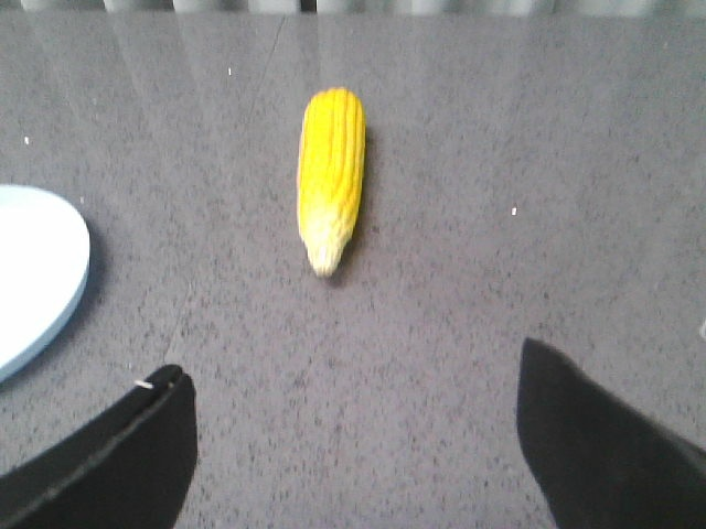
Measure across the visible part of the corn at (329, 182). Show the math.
Physical size ≈ 4.6 cm
Opposite edges: (297, 180), (361, 184)
Size in the image = √((361 − 297)² + (184 − 180)²) = 64 px
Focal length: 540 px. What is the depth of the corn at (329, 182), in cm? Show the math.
Depth = focal length × physical size / size in the image = 540 × 4.6 / 64 = 38.8 cm
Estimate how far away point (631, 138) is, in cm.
46.8
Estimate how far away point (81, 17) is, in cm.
65.5
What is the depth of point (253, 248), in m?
0.391
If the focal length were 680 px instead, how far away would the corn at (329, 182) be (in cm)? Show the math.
Depth = focal length × physical size / size in the image = 680 × 4.6 / 64 = 48.9 cm
